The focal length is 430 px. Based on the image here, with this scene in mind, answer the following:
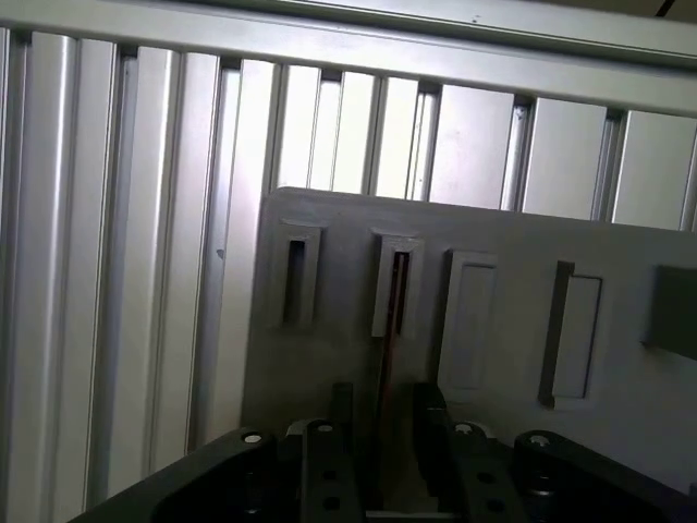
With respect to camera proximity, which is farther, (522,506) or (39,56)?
(39,56)

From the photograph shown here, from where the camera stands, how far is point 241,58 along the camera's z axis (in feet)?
0.55

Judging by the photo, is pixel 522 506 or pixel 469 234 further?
pixel 469 234

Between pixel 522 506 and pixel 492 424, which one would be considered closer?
pixel 522 506

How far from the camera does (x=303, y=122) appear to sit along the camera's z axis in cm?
17.0

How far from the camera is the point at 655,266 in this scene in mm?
172

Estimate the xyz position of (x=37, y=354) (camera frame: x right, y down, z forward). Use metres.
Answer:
(-0.126, 0.036, 0.172)

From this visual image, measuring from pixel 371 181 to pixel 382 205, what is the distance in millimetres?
14

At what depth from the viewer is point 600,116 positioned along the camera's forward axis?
175 millimetres

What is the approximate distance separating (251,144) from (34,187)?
0.285 ft

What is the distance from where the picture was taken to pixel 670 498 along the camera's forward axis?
0.265ft

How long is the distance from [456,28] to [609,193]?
9.2cm

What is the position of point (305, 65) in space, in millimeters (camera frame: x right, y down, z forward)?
(-17, -79, 169)

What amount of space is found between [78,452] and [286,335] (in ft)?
0.33

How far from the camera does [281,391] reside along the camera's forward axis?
0.560 feet

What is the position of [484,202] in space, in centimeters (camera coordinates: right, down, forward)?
(5.5, -2.6, 17.4)

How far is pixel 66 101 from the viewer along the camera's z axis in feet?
0.54

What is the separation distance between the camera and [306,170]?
172 mm

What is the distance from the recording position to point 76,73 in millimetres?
166

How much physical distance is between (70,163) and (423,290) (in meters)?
0.15

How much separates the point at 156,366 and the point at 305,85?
0.422ft
